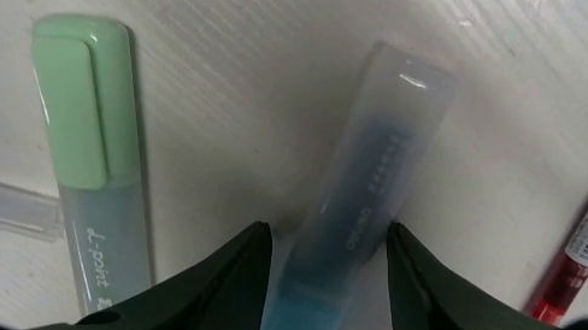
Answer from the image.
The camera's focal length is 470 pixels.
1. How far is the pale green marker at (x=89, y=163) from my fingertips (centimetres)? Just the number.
7.1
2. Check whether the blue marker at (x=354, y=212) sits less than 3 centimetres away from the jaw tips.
yes
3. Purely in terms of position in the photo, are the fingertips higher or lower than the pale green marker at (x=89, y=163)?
lower
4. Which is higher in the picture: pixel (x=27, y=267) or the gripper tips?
the gripper tips
